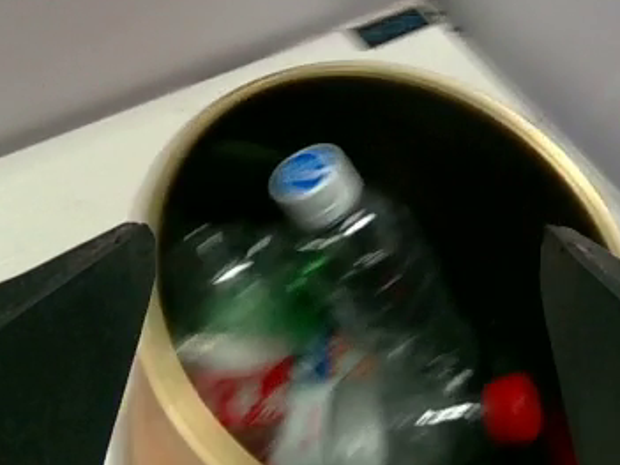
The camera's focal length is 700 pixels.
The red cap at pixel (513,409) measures 0.028 meters across.
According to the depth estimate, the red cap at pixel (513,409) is 0.345 meters from the camera.
